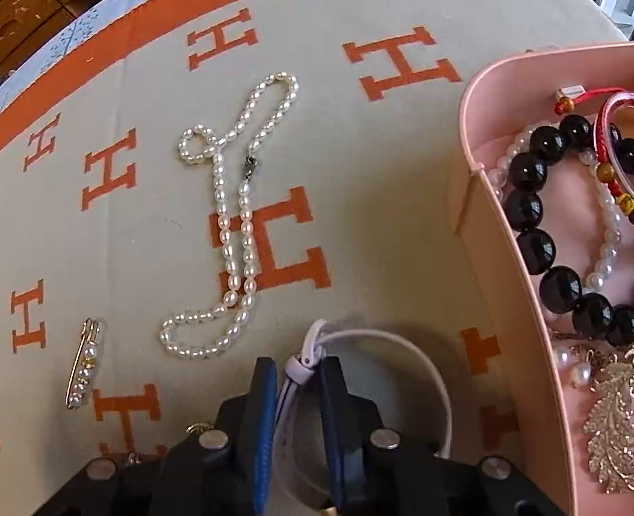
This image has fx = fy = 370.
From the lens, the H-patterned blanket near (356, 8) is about 17.7 cm away.
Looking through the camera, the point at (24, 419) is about 16.4 cm away.
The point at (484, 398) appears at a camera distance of 11.4 cm.
